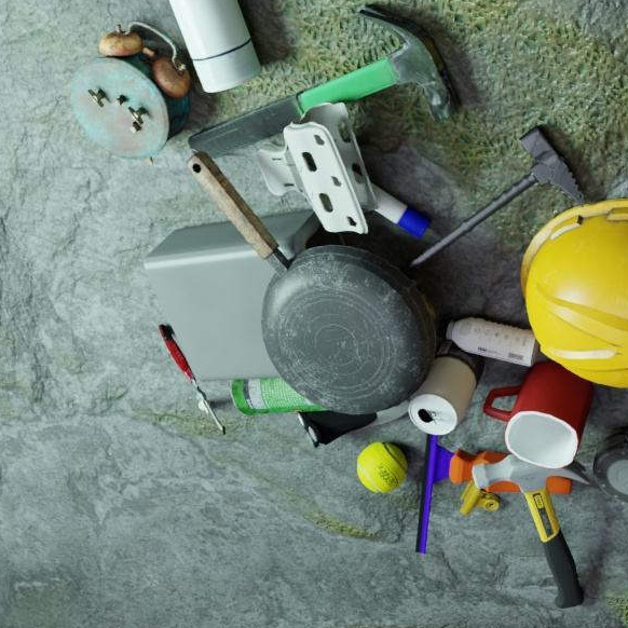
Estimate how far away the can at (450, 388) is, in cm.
114.8
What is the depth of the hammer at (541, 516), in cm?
124.8
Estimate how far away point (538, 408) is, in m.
1.099
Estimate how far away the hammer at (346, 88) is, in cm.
105.6
